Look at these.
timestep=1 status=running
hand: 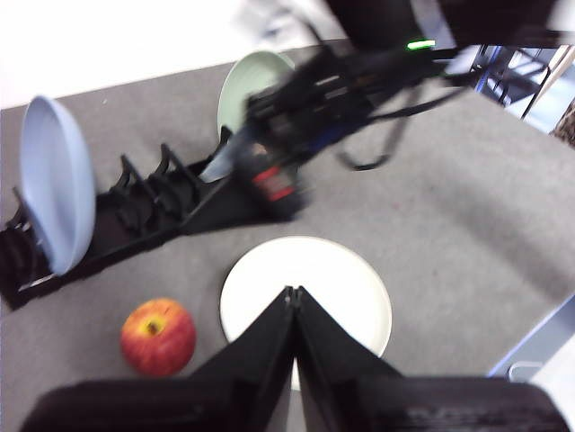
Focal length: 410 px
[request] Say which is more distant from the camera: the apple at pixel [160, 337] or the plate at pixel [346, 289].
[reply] the plate
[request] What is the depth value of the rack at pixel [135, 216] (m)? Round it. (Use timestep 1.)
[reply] 0.54 m
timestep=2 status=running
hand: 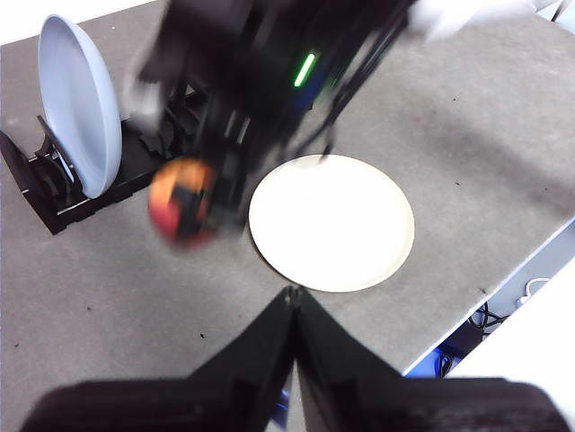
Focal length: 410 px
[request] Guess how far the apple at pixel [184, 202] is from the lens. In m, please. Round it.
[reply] 0.29 m
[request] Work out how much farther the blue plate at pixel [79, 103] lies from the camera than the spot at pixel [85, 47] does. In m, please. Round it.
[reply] 0.10 m
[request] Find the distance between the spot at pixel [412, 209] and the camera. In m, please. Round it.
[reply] 0.54 m
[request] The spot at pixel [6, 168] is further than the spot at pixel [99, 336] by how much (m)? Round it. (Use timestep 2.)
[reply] 0.12 m
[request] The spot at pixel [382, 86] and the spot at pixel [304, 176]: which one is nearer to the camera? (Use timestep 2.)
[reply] the spot at pixel [304, 176]
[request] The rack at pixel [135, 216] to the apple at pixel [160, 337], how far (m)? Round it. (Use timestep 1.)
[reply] 0.21 m
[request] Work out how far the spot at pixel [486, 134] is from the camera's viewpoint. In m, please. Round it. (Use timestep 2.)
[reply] 0.63 m
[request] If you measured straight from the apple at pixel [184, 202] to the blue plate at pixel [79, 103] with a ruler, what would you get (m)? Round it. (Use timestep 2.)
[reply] 0.31 m
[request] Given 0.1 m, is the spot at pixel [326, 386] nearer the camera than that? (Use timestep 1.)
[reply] yes
